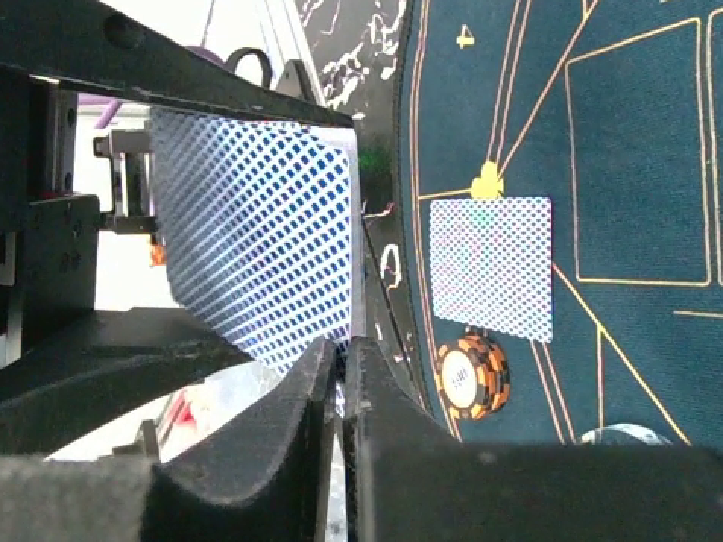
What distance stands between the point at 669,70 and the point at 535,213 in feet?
0.267

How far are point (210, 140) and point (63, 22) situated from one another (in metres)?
0.044

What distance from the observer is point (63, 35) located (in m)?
0.140

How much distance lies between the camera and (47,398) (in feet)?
0.503

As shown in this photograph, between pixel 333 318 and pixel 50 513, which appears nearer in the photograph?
pixel 50 513

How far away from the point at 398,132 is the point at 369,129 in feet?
0.154

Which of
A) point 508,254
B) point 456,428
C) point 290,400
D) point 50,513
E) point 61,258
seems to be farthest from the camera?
point 456,428

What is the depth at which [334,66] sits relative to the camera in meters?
0.465

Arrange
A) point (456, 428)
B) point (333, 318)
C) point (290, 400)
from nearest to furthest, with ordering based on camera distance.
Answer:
point (290, 400) → point (333, 318) → point (456, 428)

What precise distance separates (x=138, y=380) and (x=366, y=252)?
28.3cm

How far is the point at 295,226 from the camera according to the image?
16.1 centimetres

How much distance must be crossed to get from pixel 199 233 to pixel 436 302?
194mm

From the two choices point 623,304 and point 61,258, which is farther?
point 623,304

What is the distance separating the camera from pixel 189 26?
0.747 metres

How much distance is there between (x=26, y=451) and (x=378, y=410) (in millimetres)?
98

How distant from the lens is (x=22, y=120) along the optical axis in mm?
162

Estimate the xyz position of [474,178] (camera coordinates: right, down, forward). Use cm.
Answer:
(5.6, -4.6, 32.3)

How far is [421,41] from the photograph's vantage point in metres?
0.355

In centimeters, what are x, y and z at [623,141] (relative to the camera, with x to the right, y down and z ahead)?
(9.7, -4.8, 24.2)

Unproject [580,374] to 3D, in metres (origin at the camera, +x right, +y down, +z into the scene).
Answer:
(0.091, 0.043, 0.270)

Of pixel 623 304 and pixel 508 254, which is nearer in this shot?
pixel 623 304

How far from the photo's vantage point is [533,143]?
0.933 ft

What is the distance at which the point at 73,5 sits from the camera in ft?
0.464
